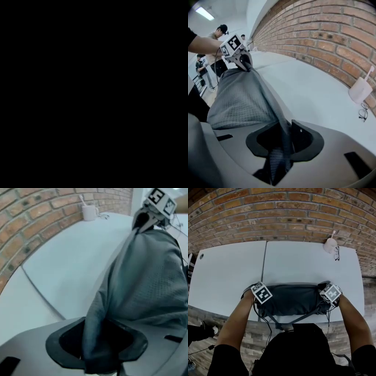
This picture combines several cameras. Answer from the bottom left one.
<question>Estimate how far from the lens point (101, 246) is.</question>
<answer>Its depth is about 22.5 centimeters.</answer>
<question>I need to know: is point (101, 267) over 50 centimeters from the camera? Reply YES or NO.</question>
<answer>NO.</answer>
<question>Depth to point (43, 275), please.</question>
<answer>The camera is 18.9 centimeters from point (43, 275).</answer>
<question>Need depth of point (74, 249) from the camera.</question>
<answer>About 23.0 centimeters from the camera.</answer>
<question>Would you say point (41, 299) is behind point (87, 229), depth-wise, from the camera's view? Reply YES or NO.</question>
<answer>NO.</answer>
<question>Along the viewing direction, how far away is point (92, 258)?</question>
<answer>About 20.2 centimeters from the camera.</answer>
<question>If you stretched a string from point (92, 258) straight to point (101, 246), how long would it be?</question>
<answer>About 6.4 centimeters, straight-line.</answer>
